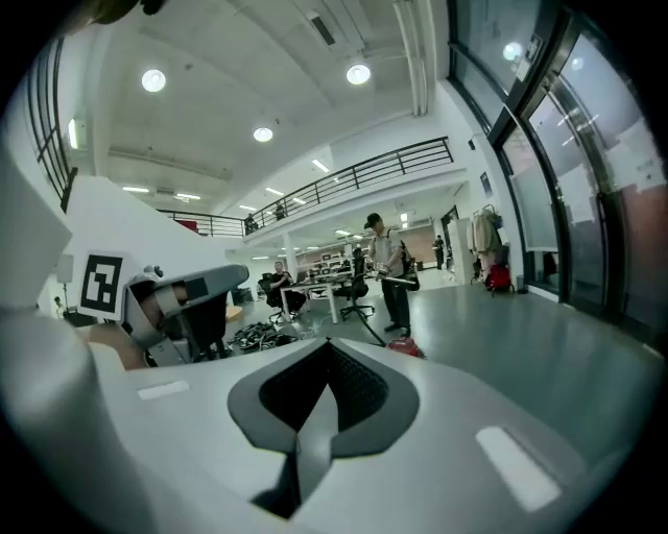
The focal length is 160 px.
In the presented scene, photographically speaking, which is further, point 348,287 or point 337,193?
point 337,193

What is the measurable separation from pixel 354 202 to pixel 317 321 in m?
2.851

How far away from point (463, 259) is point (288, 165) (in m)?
5.900

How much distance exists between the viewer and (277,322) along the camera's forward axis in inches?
116.19

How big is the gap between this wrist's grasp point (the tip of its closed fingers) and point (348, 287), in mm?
2579

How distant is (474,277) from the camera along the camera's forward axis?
260.7 centimetres

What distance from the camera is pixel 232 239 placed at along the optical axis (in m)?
5.408

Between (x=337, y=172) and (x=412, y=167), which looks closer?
(x=412, y=167)

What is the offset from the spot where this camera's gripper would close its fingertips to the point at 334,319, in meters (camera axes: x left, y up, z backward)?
(-0.027, -0.880, -2.349)

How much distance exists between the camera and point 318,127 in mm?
3940

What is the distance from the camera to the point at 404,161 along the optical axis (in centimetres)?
328.5

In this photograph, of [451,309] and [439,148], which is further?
[439,148]

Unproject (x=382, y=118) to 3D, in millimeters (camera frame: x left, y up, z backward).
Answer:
(-1339, 3913, -3289)

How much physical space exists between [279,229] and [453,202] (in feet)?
19.085

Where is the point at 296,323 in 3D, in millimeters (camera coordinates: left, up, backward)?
(669, -1141, -2751)

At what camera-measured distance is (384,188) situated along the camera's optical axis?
10.929ft

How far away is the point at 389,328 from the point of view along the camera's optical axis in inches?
74.56

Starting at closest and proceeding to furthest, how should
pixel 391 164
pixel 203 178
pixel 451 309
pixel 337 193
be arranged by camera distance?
pixel 451 309, pixel 391 164, pixel 337 193, pixel 203 178

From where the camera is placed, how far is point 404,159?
10.793 ft

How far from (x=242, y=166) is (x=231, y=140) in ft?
4.512

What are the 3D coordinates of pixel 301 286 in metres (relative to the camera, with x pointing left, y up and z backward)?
(0.572, -0.432, -2.745)

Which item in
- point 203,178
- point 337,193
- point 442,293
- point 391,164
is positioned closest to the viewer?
point 442,293

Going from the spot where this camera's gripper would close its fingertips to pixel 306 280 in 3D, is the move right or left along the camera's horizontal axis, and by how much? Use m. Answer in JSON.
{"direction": "left", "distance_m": 0.517}

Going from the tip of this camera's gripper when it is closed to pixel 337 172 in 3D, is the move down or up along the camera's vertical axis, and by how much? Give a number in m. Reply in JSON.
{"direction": "up", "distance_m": 2.518}

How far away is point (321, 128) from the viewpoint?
154.65 inches

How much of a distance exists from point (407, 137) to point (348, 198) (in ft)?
7.533

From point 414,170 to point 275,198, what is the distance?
7.037m
